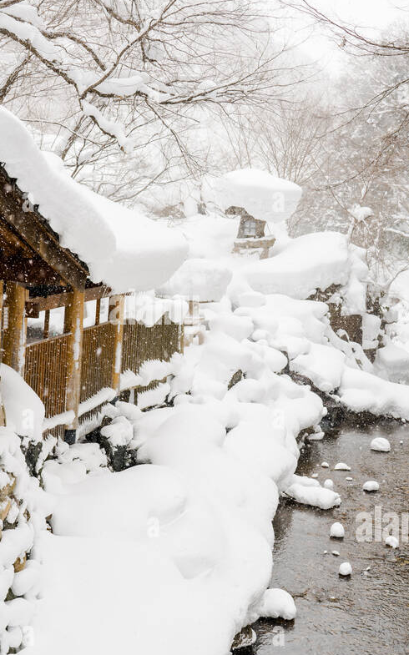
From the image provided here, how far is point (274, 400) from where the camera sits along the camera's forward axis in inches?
686

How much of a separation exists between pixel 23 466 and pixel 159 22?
7164 mm

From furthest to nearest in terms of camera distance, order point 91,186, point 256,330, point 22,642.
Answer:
point 256,330 → point 91,186 → point 22,642

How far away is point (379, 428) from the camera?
18497 mm

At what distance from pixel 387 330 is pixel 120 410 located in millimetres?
19035

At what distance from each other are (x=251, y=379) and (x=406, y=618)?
850cm

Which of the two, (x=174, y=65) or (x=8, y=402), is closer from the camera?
(x=8, y=402)

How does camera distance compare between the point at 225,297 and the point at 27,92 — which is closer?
the point at 27,92

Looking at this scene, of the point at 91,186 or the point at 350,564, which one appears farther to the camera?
the point at 91,186

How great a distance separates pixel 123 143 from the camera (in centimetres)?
1046

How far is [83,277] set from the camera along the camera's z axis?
7.53 metres

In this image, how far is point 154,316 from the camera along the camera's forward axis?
44.3 ft

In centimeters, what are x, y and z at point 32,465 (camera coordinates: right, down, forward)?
(-211, 170, 780)

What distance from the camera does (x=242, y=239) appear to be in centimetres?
2594

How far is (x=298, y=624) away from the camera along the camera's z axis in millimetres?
9055

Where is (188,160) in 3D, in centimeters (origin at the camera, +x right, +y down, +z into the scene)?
(-30, -295, 1162)

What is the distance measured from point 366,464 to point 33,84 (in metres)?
11.2

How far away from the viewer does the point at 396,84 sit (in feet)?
23.9

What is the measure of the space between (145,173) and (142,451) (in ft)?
38.9

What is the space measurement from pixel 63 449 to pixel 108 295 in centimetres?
276

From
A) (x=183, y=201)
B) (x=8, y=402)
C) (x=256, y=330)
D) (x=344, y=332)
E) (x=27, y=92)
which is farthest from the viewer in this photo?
(x=183, y=201)

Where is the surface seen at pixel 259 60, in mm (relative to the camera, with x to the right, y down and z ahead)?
(1101, -5497, 13731)

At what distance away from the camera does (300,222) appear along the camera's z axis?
122 feet
